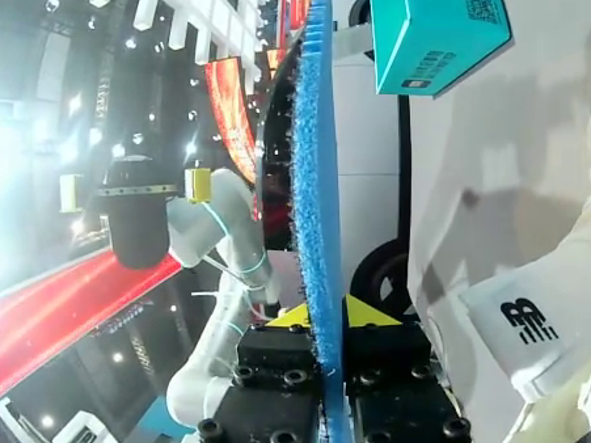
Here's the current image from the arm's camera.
Query: How far is the spot at (472,50) from where the picture was taken?
A. 16.2 cm
B. 44.1 cm
C. 26.7 cm
D. 9.8 cm
Result: C
Query: camera to the spot at (237,24) distance pls
A. 384.4 cm
B. 540.7 cm
Result: B
Query: Quick one: depth of the spot at (249,32)?
A. 544.3 cm
B. 138.2 cm
C. 218.2 cm
D. 344.7 cm
Result: A
Query: Pick the nearer of the spot at (185,383) and the spot at (536,16).
A. the spot at (536,16)
B. the spot at (185,383)
Result: A
